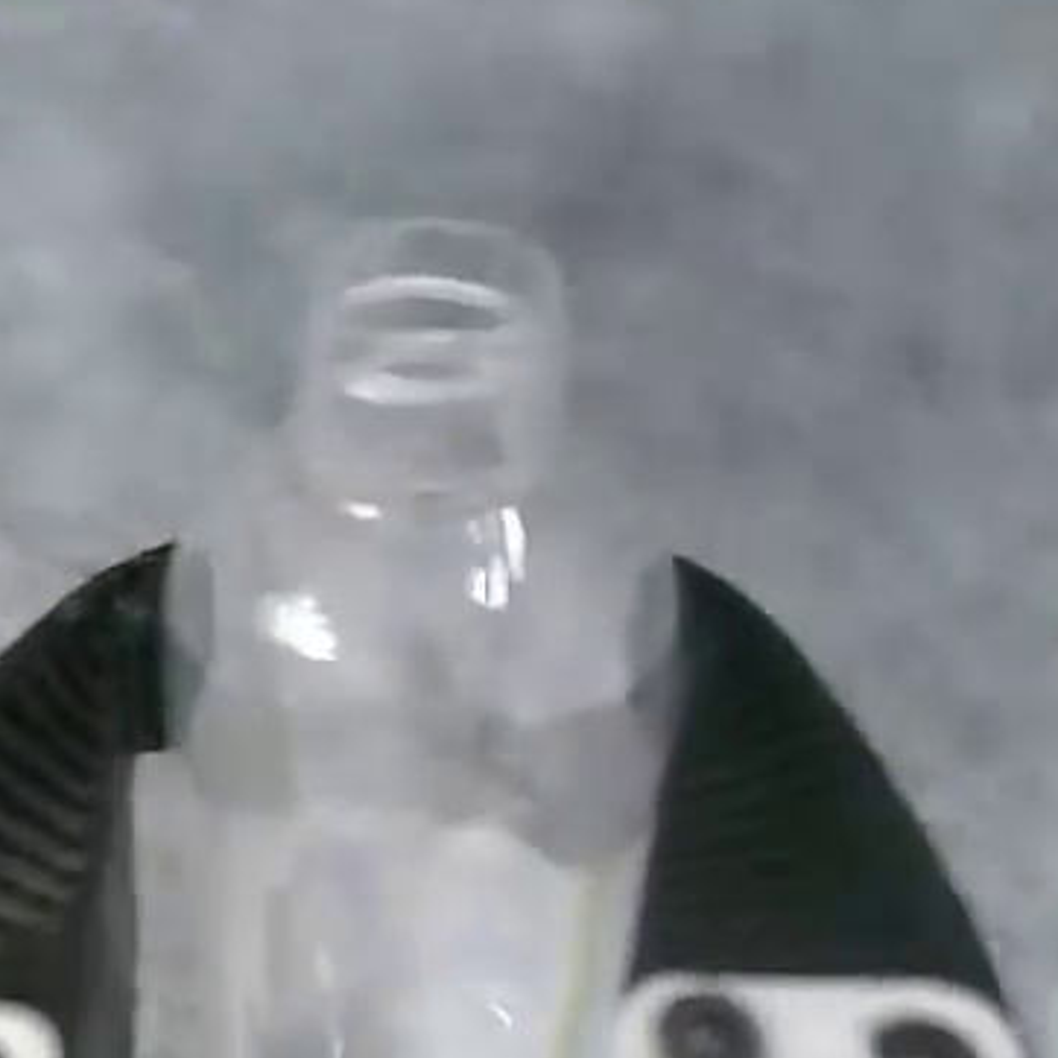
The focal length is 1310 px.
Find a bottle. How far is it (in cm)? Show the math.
Position in the image: (422, 626)
Edge pixels: (170, 651), (673, 651)
Apparent span = 673 - 170 = 503 px
Actual span ~ 4.6 cm
Distance = focal length * actual span / apparent span = 1310 * 4.6 / 503 = 12.0 cm
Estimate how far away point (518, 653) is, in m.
0.128
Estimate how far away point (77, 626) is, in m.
0.119
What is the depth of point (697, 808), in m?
0.097
